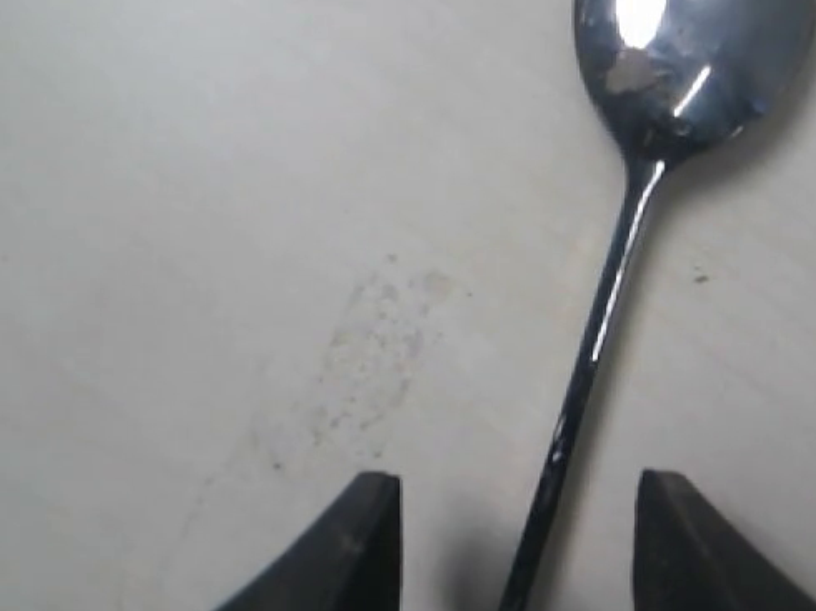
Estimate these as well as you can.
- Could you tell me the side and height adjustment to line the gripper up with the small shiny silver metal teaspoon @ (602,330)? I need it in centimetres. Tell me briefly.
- That's 1.4 centimeters to the right and 2.1 centimeters up.
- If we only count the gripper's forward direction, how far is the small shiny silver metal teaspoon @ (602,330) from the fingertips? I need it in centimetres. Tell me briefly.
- That'd be 2.7 centimeters.
